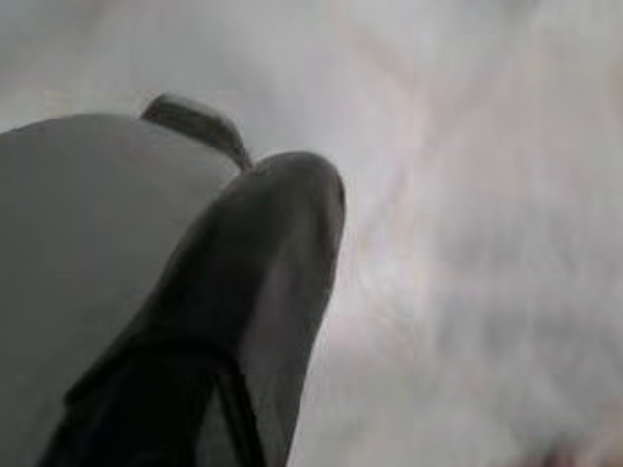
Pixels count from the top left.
How far is the point at x=512, y=87 from where the picture was taken? Measure in mm.
=> ~586 millimetres
How far is the point at x=94, y=15 from where the picture was taken? Measure in mm.
=> ~574 millimetres
How far is the point at x=487, y=343 from where the picture was taken? Measure in mm.
=> ~638 millimetres
How far is the point at x=522, y=80 from where the picture was taken? Measure in mm.
=> ~585 millimetres
How far is the point at x=462, y=253 from where the picture was taken? Measure in mm.
=> ~617 millimetres
How far is the point at x=370, y=396 from where the picture was taken? Measure in mm.
=> ~648 millimetres
Could you work out the distance between the point at x=370, y=396 and the point at x=616, y=206? Measure in mm.
=> ~282 millimetres
